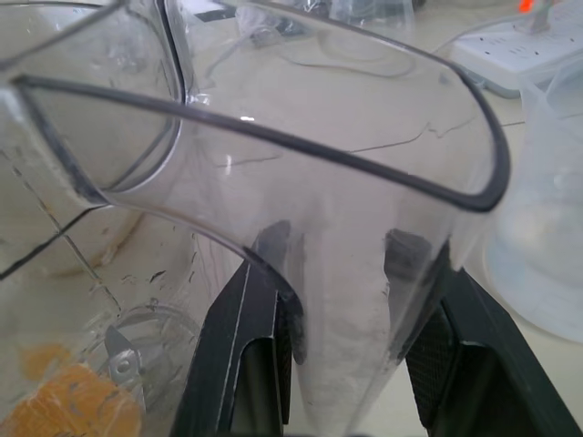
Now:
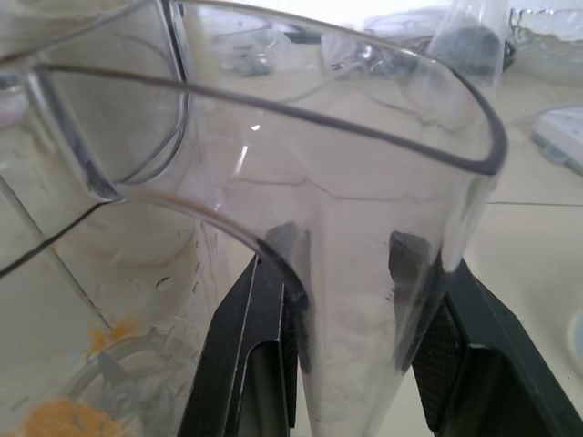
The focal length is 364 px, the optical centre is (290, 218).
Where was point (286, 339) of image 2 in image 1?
on the gripper
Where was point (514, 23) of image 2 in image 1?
out of view
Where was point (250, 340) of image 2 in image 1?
on the gripper
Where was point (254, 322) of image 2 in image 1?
on the gripper
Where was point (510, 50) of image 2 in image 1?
out of view
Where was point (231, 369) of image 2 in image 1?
on the gripper
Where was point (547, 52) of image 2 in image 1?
out of view
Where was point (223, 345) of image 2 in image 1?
on the gripper
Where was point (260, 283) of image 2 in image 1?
on the gripper
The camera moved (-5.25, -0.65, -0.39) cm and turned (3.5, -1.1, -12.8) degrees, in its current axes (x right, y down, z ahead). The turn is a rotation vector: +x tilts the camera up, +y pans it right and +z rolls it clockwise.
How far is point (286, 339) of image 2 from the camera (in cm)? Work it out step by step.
In image 1: it moves with the camera, so can't triangulate
Depth ≈ 6.4 cm
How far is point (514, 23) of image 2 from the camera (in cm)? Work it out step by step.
In image 1: out of view, so can't triangulate
Depth ≈ 46.9 cm
